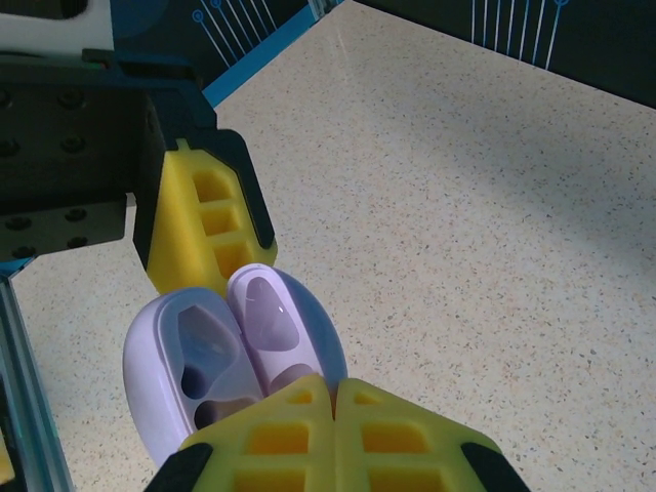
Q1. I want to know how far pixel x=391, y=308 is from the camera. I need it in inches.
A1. Roughly 15.7 inches from the viewpoint.

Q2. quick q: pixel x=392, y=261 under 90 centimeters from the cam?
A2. Yep.

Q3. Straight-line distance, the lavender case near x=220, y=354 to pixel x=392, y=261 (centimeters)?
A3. Just about 34.1 centimeters.

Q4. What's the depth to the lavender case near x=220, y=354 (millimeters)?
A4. It's roughly 93 millimeters from the lens.

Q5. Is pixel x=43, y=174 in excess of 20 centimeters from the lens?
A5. Nope.

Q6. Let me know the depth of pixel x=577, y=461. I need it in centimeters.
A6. I'd estimate 29.6 centimeters.

